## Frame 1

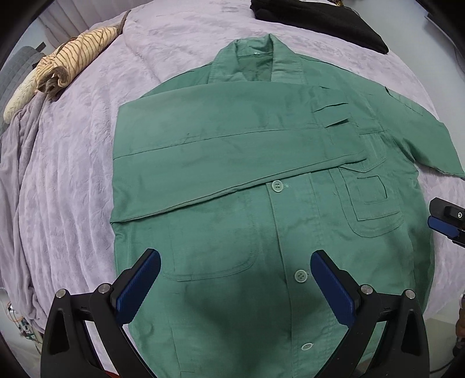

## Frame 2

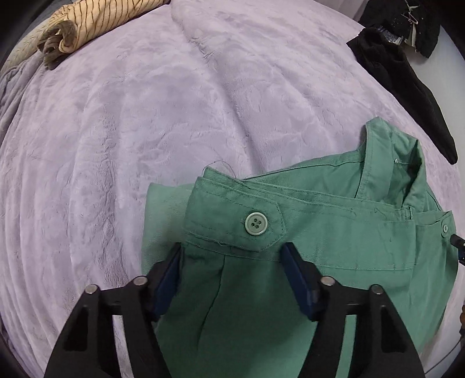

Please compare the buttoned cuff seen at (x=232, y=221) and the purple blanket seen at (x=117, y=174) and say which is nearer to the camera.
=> The buttoned cuff, it seems.
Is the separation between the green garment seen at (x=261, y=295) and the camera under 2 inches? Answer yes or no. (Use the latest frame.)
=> No.
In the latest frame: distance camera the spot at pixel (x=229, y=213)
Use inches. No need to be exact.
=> 4 inches or so.
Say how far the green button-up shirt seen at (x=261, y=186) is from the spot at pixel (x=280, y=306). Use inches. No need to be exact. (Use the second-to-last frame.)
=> Best guess: 6 inches.
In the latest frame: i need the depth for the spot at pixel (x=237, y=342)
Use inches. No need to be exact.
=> The spot at pixel (x=237, y=342) sits about 4 inches away.
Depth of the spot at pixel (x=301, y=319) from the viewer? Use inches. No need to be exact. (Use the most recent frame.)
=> Around 4 inches.
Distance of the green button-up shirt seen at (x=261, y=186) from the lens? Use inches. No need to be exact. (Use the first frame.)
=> Maybe 8 inches.
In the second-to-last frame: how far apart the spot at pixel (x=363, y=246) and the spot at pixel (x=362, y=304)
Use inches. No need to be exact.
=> Estimated: 6 inches.
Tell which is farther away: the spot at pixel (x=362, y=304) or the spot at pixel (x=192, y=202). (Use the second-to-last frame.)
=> The spot at pixel (x=192, y=202) is the more distant one.
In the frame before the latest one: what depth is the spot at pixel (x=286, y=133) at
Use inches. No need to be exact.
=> 9 inches or so.
